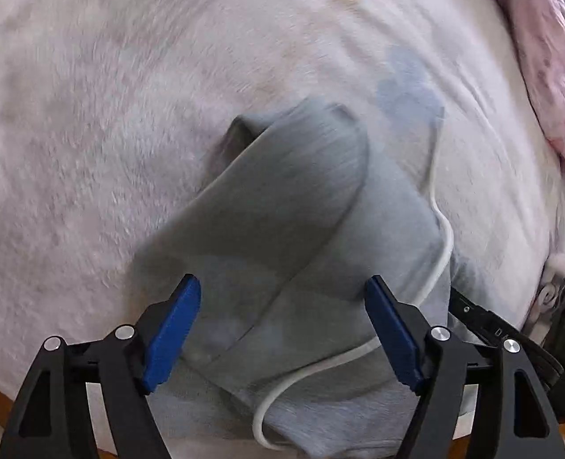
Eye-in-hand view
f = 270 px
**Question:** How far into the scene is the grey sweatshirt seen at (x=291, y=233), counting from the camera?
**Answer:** About 5.1 in.

